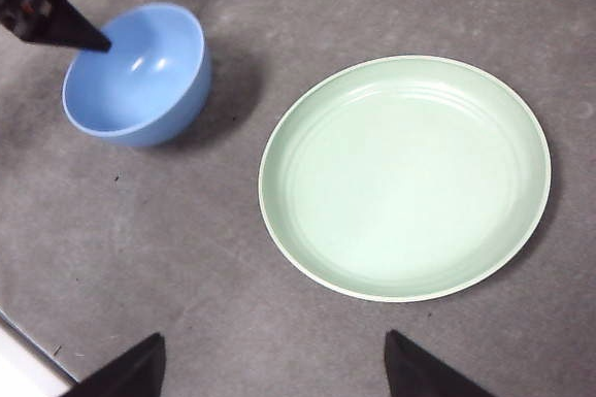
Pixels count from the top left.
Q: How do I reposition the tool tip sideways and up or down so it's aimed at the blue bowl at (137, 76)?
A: 0.135 metres to the left; 0.052 metres up.
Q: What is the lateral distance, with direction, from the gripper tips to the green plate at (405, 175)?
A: 0.099 metres to the right.
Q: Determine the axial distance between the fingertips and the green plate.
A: 0.239 metres.
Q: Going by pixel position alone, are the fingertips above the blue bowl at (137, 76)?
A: No.
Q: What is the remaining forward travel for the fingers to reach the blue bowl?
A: 0.383 metres.
